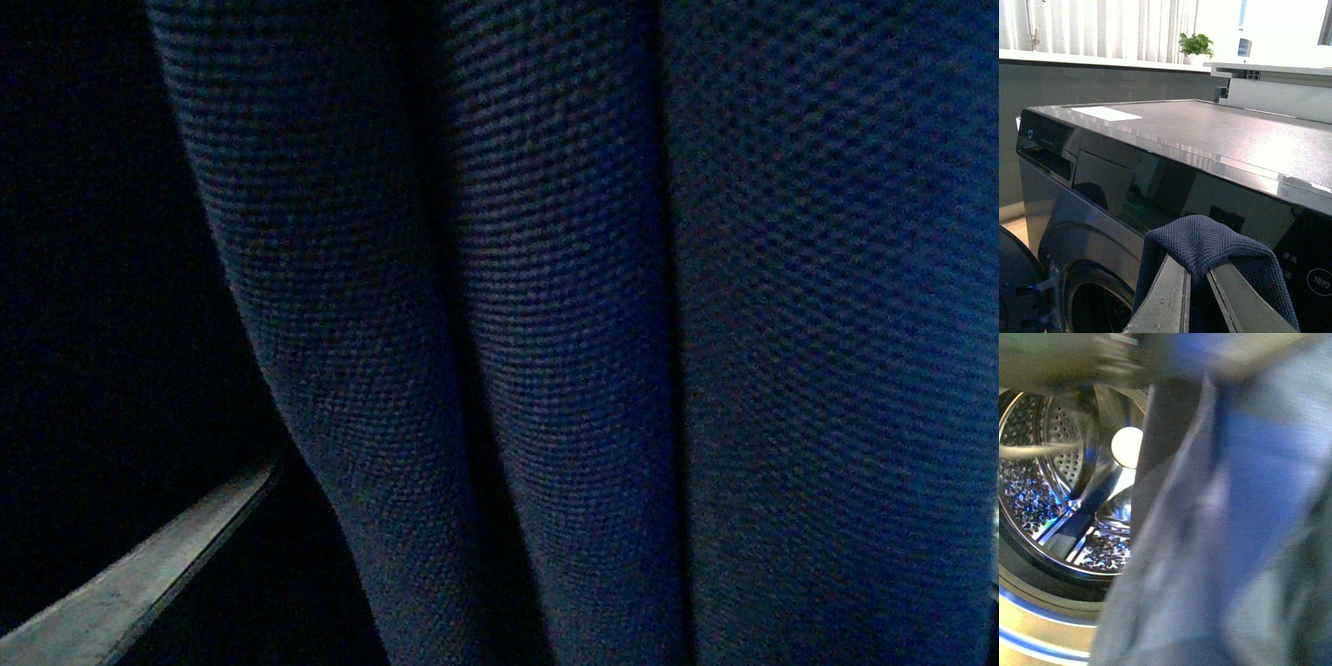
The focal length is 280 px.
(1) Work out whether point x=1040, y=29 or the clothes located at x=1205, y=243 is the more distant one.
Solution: My answer is point x=1040, y=29.
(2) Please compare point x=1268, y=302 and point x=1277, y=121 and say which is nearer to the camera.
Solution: Point x=1268, y=302 is closer to the camera.
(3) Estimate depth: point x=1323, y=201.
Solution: It's roughly 8.2 in from the lens.
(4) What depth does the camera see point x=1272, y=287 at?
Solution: The depth is 3.4 in.
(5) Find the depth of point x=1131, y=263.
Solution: Maybe 13.8 in.
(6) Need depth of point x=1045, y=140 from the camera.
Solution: Roughly 17.8 in from the viewpoint.
